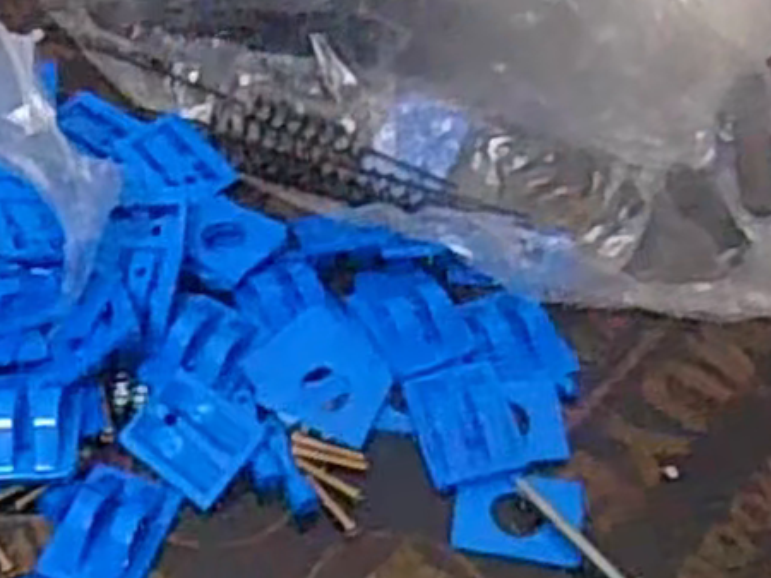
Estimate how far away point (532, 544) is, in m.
0.430
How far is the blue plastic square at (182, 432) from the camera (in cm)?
45.5
